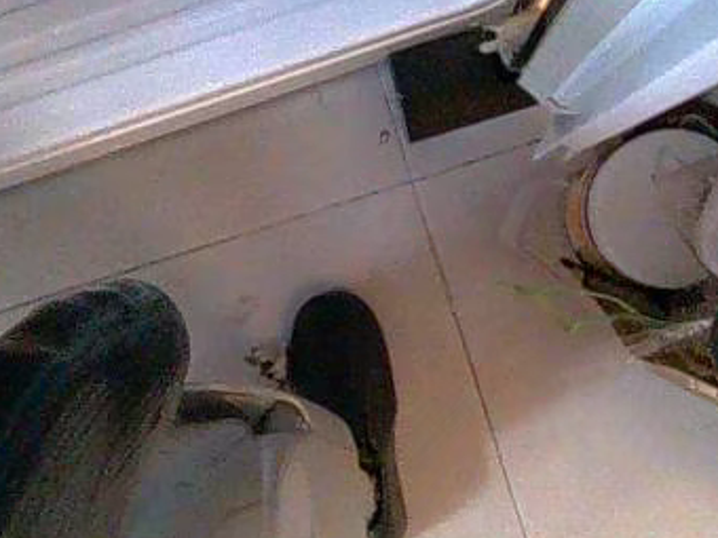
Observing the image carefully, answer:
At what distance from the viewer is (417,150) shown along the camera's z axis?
62.9 centimetres

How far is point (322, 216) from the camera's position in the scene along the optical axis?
0.642 metres

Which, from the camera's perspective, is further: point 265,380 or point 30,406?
point 265,380

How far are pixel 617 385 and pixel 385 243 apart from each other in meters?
0.202

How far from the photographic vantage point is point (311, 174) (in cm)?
63.7

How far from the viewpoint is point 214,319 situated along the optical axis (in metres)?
0.658

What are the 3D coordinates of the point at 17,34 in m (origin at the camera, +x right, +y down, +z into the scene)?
(-0.214, -0.148, 0.544)

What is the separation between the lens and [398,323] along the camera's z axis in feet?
2.125

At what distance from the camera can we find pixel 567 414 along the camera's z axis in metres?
0.639

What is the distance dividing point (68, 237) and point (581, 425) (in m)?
0.408

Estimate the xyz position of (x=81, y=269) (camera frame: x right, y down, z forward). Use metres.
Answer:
(-0.207, -0.001, 0.655)

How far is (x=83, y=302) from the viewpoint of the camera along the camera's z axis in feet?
0.301

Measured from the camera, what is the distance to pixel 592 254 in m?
0.496

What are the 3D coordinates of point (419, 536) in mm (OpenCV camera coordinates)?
(47, 203, 661)

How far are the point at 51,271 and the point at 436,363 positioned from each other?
296 mm

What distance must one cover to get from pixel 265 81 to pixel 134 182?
153 mm

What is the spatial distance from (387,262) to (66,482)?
570mm

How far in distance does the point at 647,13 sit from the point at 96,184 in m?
0.459

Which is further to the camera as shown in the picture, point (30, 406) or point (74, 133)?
point (74, 133)

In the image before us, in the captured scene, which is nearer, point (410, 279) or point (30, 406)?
point (30, 406)

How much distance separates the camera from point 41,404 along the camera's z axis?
0.074m
